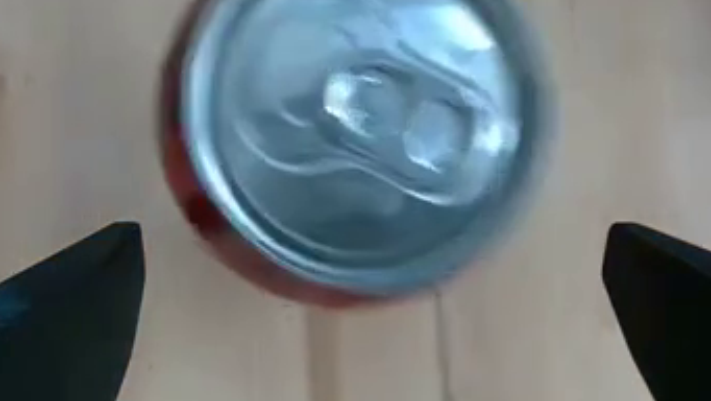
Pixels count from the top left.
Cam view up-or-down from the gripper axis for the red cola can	up
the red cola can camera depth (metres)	0.10
